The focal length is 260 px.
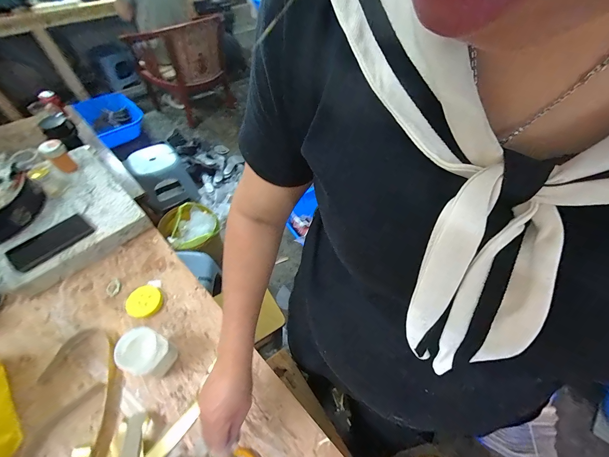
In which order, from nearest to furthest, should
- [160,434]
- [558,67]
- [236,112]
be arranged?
[558,67] < [160,434] < [236,112]

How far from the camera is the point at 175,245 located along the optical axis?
4.012 ft

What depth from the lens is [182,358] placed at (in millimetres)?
539

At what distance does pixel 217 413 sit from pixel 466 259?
37.5 centimetres

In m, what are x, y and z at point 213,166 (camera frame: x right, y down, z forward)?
(-0.660, -0.446, 1.862)

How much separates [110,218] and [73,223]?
0.287 feet

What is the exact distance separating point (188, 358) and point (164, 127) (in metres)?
2.52

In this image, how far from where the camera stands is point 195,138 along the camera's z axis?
6.443 ft

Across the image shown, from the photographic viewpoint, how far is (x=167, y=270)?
0.65 meters

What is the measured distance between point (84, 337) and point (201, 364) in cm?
25.9

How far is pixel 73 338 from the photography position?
1.759 feet

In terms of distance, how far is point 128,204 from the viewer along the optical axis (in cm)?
70.5

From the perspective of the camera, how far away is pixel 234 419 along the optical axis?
35.6cm

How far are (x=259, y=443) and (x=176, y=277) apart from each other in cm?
39.7

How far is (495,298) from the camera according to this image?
13.7 centimetres

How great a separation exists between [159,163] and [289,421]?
1489mm

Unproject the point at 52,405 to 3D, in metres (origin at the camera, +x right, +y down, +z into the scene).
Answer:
(-0.494, 0.346, 0.505)

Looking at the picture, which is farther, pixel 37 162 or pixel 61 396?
pixel 37 162

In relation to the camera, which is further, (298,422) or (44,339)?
(44,339)

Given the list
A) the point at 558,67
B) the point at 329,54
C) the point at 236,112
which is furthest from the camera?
the point at 236,112

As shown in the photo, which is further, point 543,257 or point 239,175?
point 239,175

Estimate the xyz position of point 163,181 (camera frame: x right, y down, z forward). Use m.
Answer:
(-0.883, -0.293, 1.619)

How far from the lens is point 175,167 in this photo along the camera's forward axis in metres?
1.61
